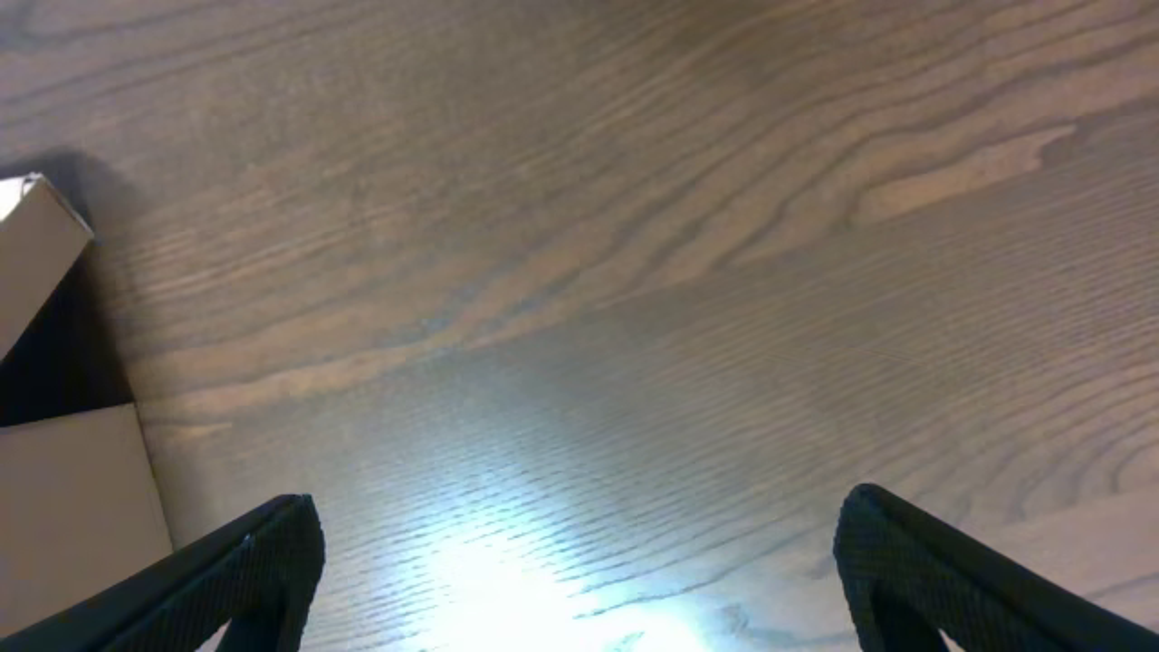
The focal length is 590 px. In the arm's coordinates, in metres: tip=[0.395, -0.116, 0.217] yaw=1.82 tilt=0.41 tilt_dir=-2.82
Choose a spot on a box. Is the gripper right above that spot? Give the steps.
Box: pixel (53, 489)
Spot straight below the gripper: (589, 379)
Error right in the picture ≈ -0.250 m
Error up in the picture ≈ -0.050 m
Picture right, in the arm's axes = (cos(yaw), sin(yaw)) = (cos(1.82), sin(1.82)) = (-0.247, 0.969)
Picture up, in the arm's axes = (-sin(yaw), cos(yaw)) = (-0.969, -0.247)
Move = error right × picture right + error up × picture up = -0.250 × (-0.247, 0.969) + (-0.050) × (-0.969, -0.247) = (0.110, -0.230) m
Target = tip + move = (0.395, -0.116) + (0.110, -0.230) = (0.505, -0.346) m
Length of the move = √(0.110² + (-0.230)²) = 0.255 m
Lined up (within 0.02 m)? 0.255 ≥ 0.02, so no
